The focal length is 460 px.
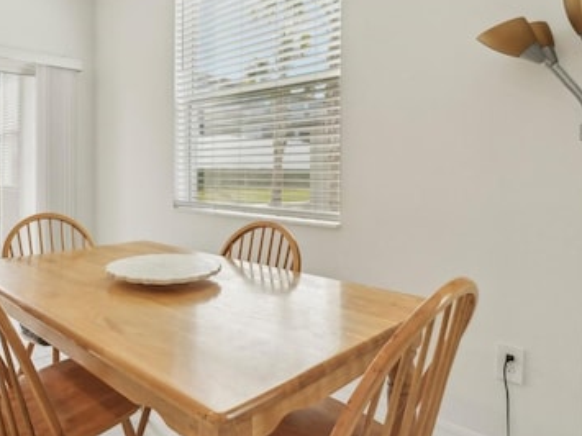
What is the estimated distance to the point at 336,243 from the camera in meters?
2.34

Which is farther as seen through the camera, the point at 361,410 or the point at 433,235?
the point at 433,235

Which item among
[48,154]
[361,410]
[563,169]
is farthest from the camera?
[48,154]

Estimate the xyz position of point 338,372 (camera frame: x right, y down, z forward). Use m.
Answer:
(0.09, 0.33, 1.06)

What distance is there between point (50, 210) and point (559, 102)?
322 centimetres

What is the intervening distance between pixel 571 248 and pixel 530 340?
37 cm

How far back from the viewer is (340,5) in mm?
2263

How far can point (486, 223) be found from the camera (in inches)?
77.7

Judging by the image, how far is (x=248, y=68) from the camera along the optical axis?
8.80 ft

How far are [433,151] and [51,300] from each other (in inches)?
62.8

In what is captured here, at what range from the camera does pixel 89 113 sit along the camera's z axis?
359 centimetres

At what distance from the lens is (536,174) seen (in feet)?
6.13

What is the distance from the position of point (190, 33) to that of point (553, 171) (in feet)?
7.26

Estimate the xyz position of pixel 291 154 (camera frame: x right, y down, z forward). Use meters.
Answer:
(-0.02, -0.34, 2.52)

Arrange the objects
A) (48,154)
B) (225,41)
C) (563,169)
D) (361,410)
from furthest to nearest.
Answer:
(48,154) > (225,41) > (563,169) > (361,410)

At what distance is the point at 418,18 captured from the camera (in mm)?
2052

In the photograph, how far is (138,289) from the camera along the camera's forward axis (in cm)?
147

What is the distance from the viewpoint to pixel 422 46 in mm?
2054

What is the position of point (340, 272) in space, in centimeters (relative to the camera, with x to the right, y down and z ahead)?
(21, 26, 233)

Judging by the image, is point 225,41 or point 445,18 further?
point 225,41

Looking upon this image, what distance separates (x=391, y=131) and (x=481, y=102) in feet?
1.21

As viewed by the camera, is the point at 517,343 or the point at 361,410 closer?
the point at 361,410

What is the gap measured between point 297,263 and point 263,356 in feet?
3.09
